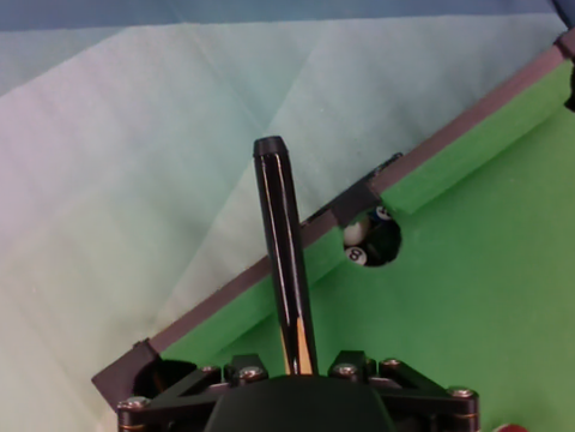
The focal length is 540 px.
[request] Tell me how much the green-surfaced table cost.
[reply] Can't tell from the photo.
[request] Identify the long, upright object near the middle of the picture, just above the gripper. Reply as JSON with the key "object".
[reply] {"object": "cue stick"}
[request] How much distance separates the camera from the side pocket at [369, 240]?
[reply] 13.2 inches.
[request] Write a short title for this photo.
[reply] Robot Gripper Over a Pool Table
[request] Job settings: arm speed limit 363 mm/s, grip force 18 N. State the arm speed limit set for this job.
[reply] 363 mm/s
